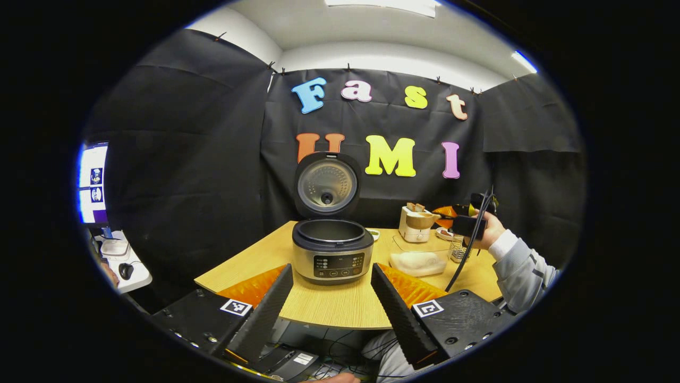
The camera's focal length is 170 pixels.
How far would I have to move to get from the point at (x=237, y=128) to the wooden table @ (x=329, y=308) in a straight line?
A. 1051 mm B. 218 mm C. 2308 mm D. 479 mm
A
How far off is the point at (x=215, y=101) from whoever took this picture?
A. 596 mm B. 1196 mm C. 2403 mm
A
does the wooden table @ (x=329, y=308) sit further than 740 mm away from the lens
A. No B. Yes
A
i need the depth for the point at (x=355, y=93)
A. 978 mm B. 599 mm C. 367 mm D. 1596 mm
A
